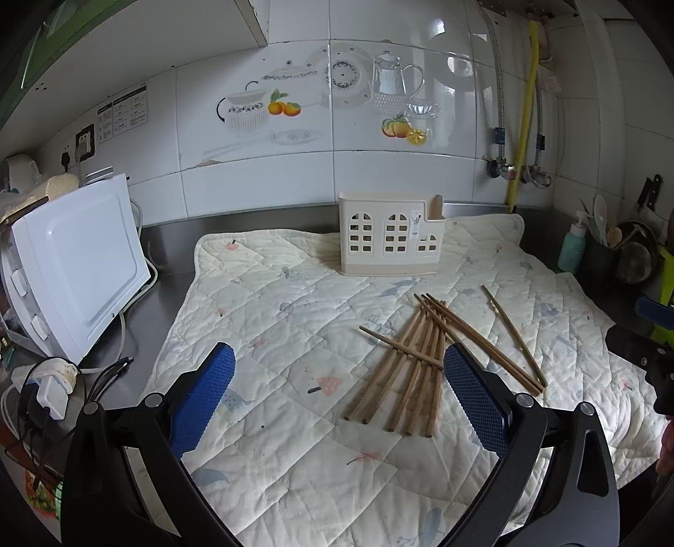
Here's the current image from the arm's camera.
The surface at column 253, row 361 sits 0.288 m from the camera.
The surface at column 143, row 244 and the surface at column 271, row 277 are 0.353 m apart.
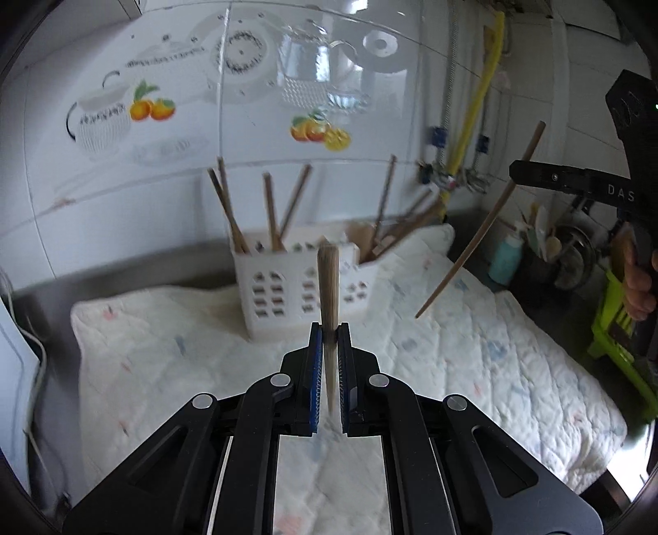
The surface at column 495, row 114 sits 0.479 m from the camera.
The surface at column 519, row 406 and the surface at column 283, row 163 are 0.495 m apart.
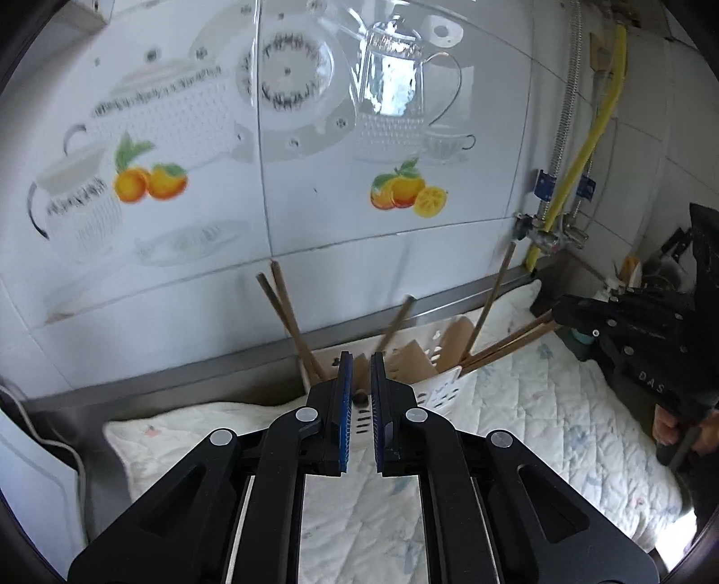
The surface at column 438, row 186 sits 0.282 m from the camera.
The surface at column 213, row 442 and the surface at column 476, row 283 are 0.427 m apart.
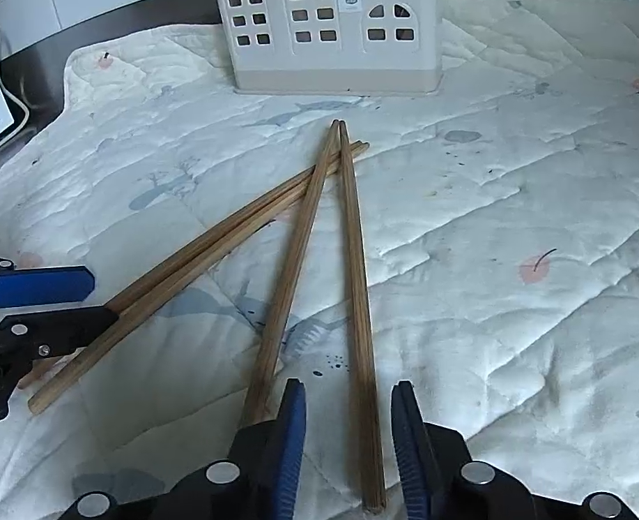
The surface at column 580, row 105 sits 0.293 m from the camera.
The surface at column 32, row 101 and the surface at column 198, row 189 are 0.563 m apart.
